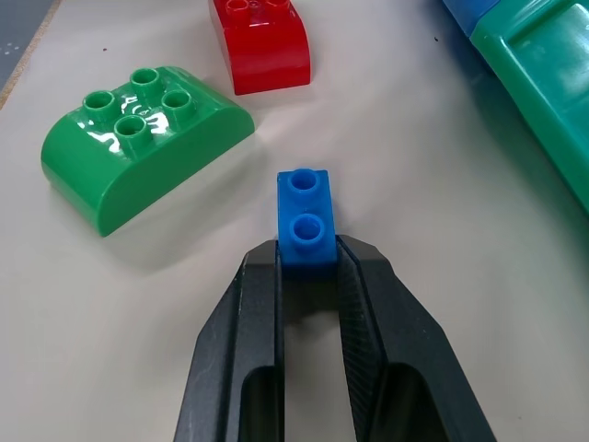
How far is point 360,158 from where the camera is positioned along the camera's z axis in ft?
0.41

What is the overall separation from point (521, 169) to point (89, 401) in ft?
0.48

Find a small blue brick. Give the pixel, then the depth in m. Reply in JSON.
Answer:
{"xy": [306, 219], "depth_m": 0.092}

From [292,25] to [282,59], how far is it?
0.042 ft

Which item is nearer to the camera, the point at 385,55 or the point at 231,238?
the point at 231,238

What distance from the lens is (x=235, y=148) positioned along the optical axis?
5.14 inches

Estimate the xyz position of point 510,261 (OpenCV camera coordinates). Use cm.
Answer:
(6.4, 1.2, 10.4)

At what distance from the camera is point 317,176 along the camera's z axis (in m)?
0.10

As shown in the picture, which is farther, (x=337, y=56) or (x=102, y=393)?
(x=337, y=56)

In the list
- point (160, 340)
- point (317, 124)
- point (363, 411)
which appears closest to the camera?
point (363, 411)

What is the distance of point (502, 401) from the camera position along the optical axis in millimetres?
86

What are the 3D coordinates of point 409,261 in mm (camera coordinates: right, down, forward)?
(34, 12, 105)

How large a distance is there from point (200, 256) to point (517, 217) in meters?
0.10

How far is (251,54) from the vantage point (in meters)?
0.13

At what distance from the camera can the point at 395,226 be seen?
0.11 metres

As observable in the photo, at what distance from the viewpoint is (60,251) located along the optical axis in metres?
0.11

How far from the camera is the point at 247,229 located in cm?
11.3

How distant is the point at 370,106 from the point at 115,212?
0.10 m
